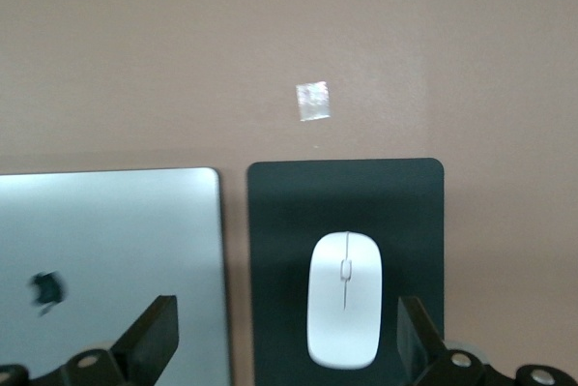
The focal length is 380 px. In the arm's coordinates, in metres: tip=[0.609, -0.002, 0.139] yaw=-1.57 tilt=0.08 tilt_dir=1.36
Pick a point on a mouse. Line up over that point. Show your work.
Mouse: pixel (344, 292)
Spot straight below the gripper: (314, 225)
Gap right in the image ≈ 0.025 m
Gap up in the image ≈ -0.052 m
Image right, in the arm's axes = (cos(yaw), sin(yaw)) = (cos(-1.57), sin(-1.57)) = (0.001, -1.000)
Image up, in the arm's axes = (-sin(yaw), cos(yaw)) = (1.000, 0.001)
Move = gap right × image right + gap up × image up = 0.025 × (0.001, -1.000) + (-0.052) × (1.000, 0.001) = (-0.052, -0.025) m
Target = tip + move = (0.609, -0.002) + (-0.052, -0.025) = (0.557, -0.027) m
Distance to move = √((-0.052)² + (-0.025)²) = 0.058 m
Already lined up (within 0.02 m)? 0.058 ≥ 0.02, so no
